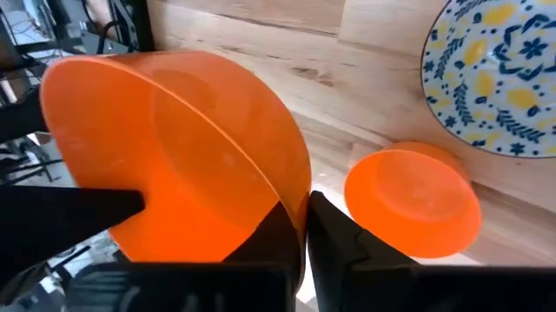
(1) Tell me the distance from the viewpoint to the spot at pixel (535, 194).
1. 23.4 cm 2. 12.6 cm 3. 6.8 cm
Solution: 1. 23.4 cm
(2) Tell me: the spot at pixel (378, 224) or the spot at pixel (257, 132), which is nearer the camera?
1. the spot at pixel (378, 224) 2. the spot at pixel (257, 132)
Solution: 2. the spot at pixel (257, 132)
(3) Depth comparison between the spot at pixel (472, 109) and the spot at pixel (380, 170): which is farther?
1. the spot at pixel (472, 109) 2. the spot at pixel (380, 170)
Solution: 2. the spot at pixel (380, 170)
(4) Tell me how far it is between the spot at pixel (393, 100) and the spot at pixel (380, 170).
1. 14.0 cm 2. 8.0 cm
Solution: 2. 8.0 cm
